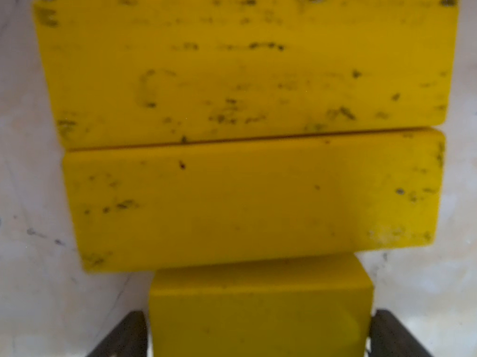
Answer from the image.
Operator: On the horizontal interval spanning the centers of the yellow bar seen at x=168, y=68 and the smallest yellow block seen at x=262, y=320, which end, left or right, is the yellow bar at?
Robot: left
Operator: With y measured upward from the image's bottom edge, which of the small yellow block seen at x=191, y=205 or the yellow bar comes first when sorting by y ascending?
Robot: the small yellow block
